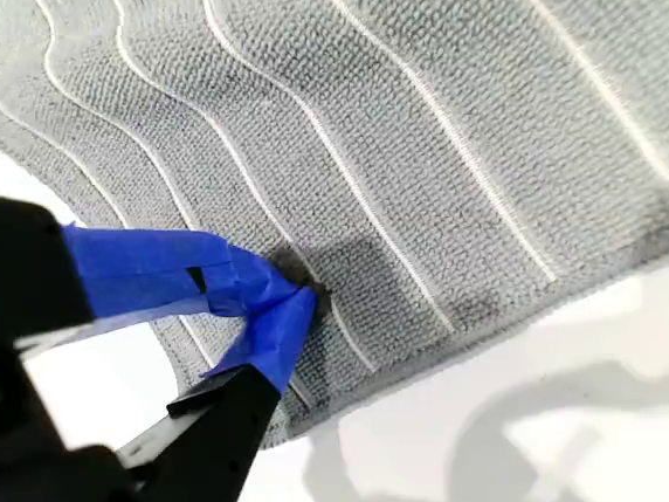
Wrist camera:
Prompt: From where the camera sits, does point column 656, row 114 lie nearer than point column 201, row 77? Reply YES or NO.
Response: YES

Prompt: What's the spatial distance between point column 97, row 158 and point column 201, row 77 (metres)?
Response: ~0.060 m

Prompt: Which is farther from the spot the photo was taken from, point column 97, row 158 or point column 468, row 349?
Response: point column 97, row 158

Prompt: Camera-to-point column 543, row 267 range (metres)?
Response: ~0.115 m

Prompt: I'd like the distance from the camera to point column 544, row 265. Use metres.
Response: ~0.115 m

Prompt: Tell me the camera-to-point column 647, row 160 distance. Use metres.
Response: ~0.103 m

